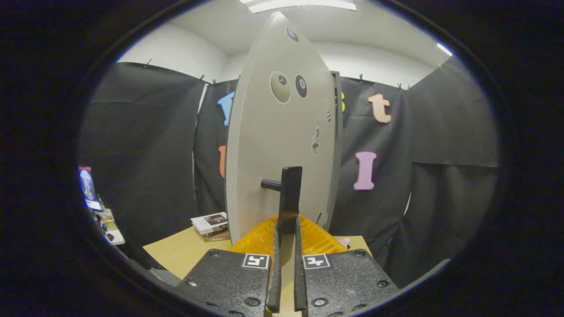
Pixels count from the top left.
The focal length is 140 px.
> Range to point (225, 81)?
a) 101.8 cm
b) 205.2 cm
a) 101.8 cm
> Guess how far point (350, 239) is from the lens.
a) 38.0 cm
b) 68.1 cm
b) 68.1 cm
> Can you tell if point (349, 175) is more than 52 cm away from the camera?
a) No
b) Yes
b) Yes
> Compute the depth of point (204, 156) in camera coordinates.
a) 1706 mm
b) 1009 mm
b) 1009 mm
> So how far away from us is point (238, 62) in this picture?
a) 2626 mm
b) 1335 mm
b) 1335 mm
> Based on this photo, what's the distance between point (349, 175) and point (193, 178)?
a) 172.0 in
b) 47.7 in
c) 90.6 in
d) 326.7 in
b) 47.7 in
